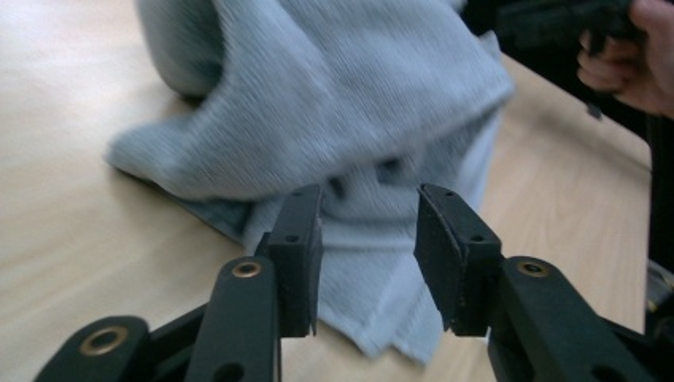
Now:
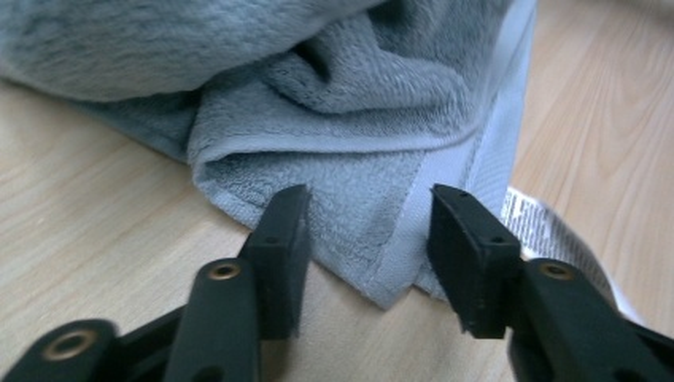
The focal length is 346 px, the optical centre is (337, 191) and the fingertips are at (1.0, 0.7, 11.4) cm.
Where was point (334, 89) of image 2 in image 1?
[346, 202]
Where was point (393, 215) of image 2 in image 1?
[378, 292]
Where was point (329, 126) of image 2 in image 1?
[340, 228]
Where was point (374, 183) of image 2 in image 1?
[366, 270]
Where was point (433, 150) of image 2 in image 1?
[409, 248]
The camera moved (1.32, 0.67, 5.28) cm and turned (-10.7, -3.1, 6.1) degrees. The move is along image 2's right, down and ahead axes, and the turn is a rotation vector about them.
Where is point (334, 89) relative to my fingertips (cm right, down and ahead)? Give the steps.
Same point in image 1: (346, 202)
Lens distortion: small
Without the rotation = (346, 202) rotated by (10.7, 3.1, -6.1) degrees = (363, 135)
Shift in y = 135 - 89 = 46 px
Pixels from centre = 135 - 191 = -56 px
Depth = (focal length * move down - pixels from centre * move ahead) / shift = (346 * 0.67 - (-56) * 5.28) / 46 = (231.82 - (-295.68)) / 46 = 527.5 / 46 = 11.5 cm
Right of the camera = (x - centre x) * depth / focal length = (334 - 337) * 11.5 / 346 = -0.1 cm
Down from the camera = (y - centre y) * depth / focal length = (89 - 191) * 11.5 / 346 = -3.4 cm
From the fingertips = (right, down, depth) - fingertips = (-0.1, -3.4, 11.5) - (1.0, 0.7, 11.4) = (-1.1, -4.1, 0.1) cm
Would the fingertips close on that exact spot? no
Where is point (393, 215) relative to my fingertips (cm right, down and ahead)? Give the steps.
Same point in image 1: (378, 292)
Lens distortion: small
Without the rotation = (378, 292) rotated by (10.7, 3.1, -6.1) degrees = (402, 220)
Shift in x = 402 - 393 = 9 px, too small to triangulate
Depth by eye ~ 10.6 cm
Right of the camera = (x - centre x) * depth / focal length = (393 - 337) * 10.6 / 346 = 1.7 cm
Down from the camera = (y - centre y) * depth / focal length = (215 - 191) * 10.6 / 346 = 0.7 cm
From the fingertips = (right, down, depth) - fingertips = (1.7, 0.7, 10.6) - (1.0, 0.7, 11.4) = (0.7, 0.0, -0.8) cm
Would the fingertips close on that exact spot? yes
